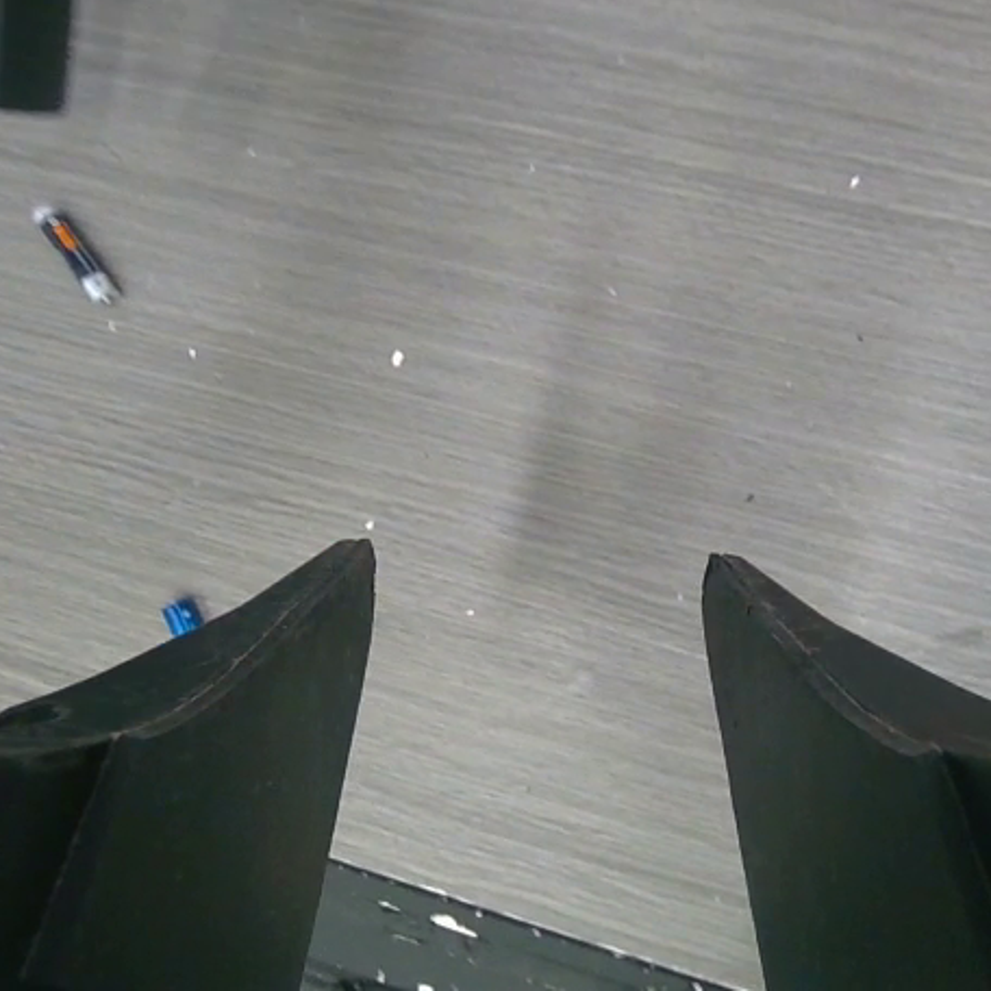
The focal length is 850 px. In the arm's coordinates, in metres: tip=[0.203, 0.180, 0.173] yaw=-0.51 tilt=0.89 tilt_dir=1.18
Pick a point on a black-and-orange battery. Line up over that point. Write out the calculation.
Black-and-orange battery: at (53, 220)
Spot straight below the gripper: (608, 521)
Error right in the picture ≈ -0.207 m
Error up in the picture ≈ 0.111 m
Picture right, in the arm's axes = (cos(yaw), sin(yaw)) = (cos(-0.51), sin(-0.51)) = (0.873, -0.488)
Picture up, in the arm's axes = (-sin(yaw), cos(yaw)) = (0.488, 0.873)
Move = error right × picture right + error up × picture up = -0.207 × (0.873, -0.488) + 0.111 × (0.488, 0.873) = (-0.127, 0.198) m
Goal = tip + move = (0.203, 0.180) + (-0.127, 0.198) = (0.076, 0.378) m
Distance to move = √((-0.127)² + 0.198²) = 0.235 m
Lined up already (within 0.02 m)? 0.235 ≥ 0.02, so no
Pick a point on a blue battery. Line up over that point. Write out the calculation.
Blue battery: at (183, 609)
Spot straight below the gripper: (608, 521)
Error right in the picture ≈ -0.159 m
Error up in the picture ≈ -0.034 m
Picture right, in the arm's axes = (cos(yaw), sin(yaw)) = (cos(-0.51), sin(-0.51)) = (0.873, -0.488)
Picture up, in the arm's axes = (-sin(yaw), cos(yaw)) = (0.488, 0.873)
Move = error right × picture right + error up × picture up = -0.159 × (0.873, -0.488) + (-0.034) × (0.488, 0.873) = (-0.155, 0.048) m
Goal = tip + move = (0.203, 0.180) + (-0.155, 0.048) = (0.048, 0.228) m
Distance to move = √((-0.155)² + 0.048²) = 0.162 m
Lined up already (within 0.02 m)? 0.162 ≥ 0.02, so no
